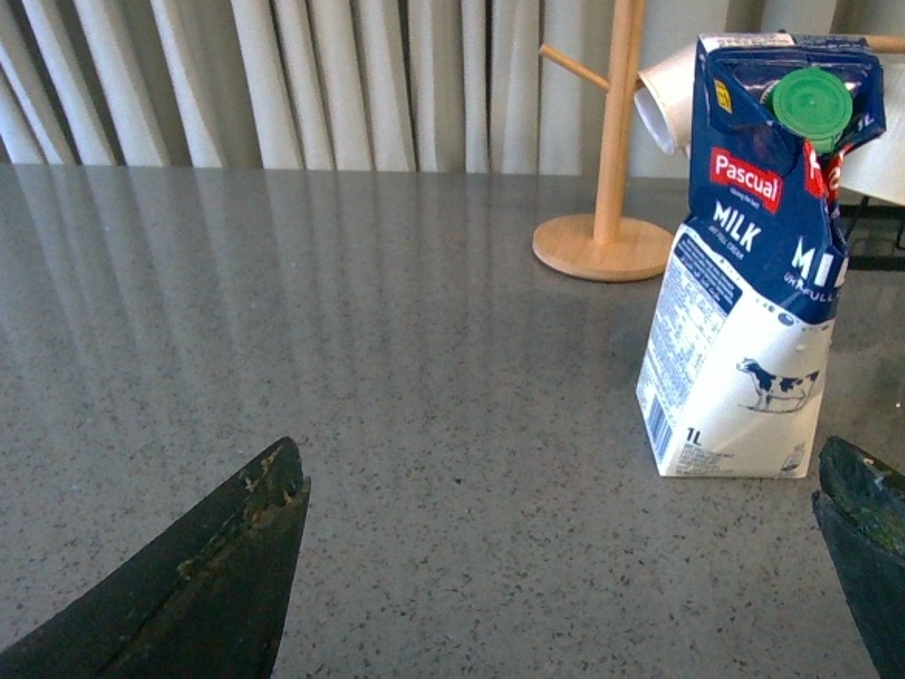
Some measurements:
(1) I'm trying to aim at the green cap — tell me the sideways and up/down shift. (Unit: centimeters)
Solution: 10.9 cm right; 2.5 cm up
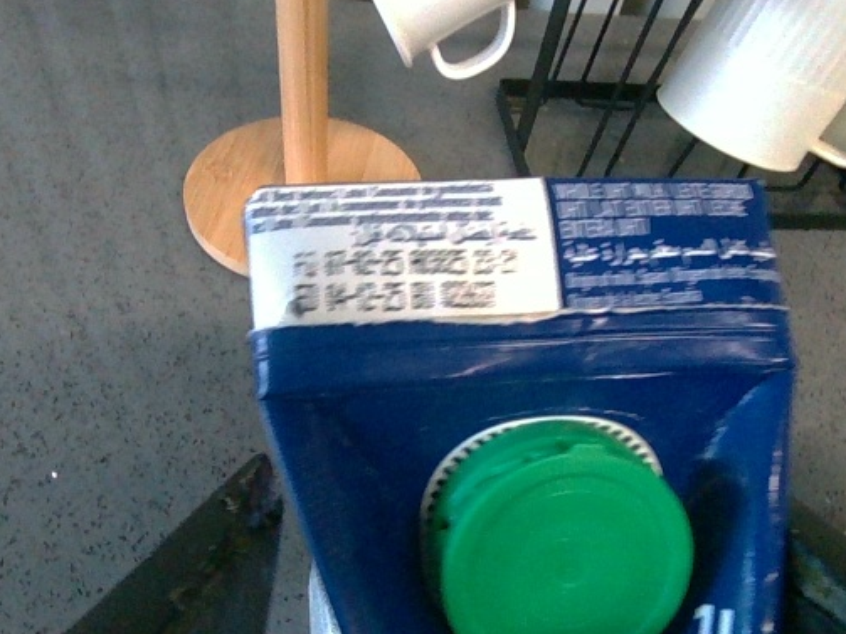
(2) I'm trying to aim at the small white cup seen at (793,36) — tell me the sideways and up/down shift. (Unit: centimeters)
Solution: 15.8 cm right; 3.2 cm up
